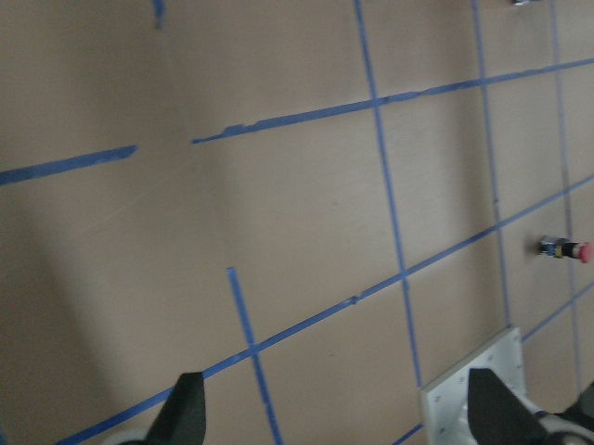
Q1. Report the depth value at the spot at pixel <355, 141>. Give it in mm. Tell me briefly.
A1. It's roughly 516 mm from the lens.

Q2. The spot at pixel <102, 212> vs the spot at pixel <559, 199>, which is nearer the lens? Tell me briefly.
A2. the spot at pixel <102, 212>

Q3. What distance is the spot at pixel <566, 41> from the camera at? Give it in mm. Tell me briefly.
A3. Approximately 638 mm.

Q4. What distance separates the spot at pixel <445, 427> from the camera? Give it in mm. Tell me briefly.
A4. Roughly 575 mm from the viewpoint.

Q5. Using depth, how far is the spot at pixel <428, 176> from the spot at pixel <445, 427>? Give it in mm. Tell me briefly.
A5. Around 337 mm, point to point.

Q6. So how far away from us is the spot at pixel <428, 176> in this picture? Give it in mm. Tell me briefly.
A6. Estimated at 535 mm.

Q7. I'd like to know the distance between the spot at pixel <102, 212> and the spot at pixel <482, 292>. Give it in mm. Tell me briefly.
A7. About 470 mm.

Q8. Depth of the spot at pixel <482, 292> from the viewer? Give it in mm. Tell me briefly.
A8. I'd estimate 572 mm.

